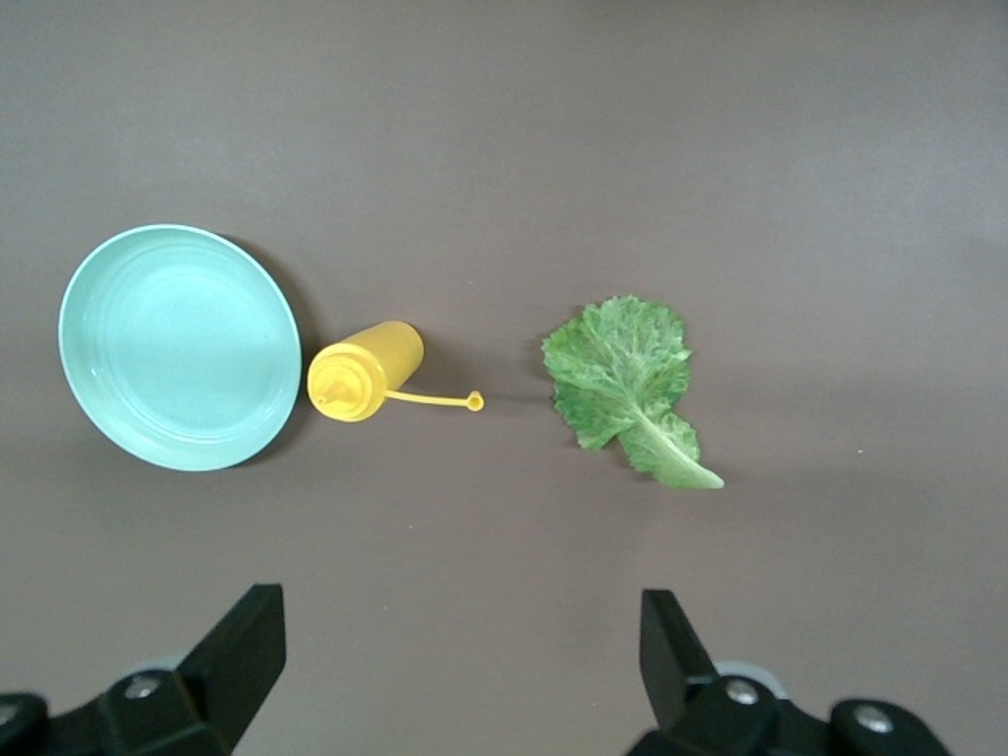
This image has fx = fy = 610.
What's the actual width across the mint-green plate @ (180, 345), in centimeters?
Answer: 20 cm
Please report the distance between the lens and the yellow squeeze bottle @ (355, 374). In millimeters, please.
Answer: 350 mm
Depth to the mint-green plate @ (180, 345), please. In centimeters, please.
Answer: 50 cm
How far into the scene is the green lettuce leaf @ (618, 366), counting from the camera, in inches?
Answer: 19 in
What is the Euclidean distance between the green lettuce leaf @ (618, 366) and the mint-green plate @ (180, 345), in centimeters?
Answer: 36 cm
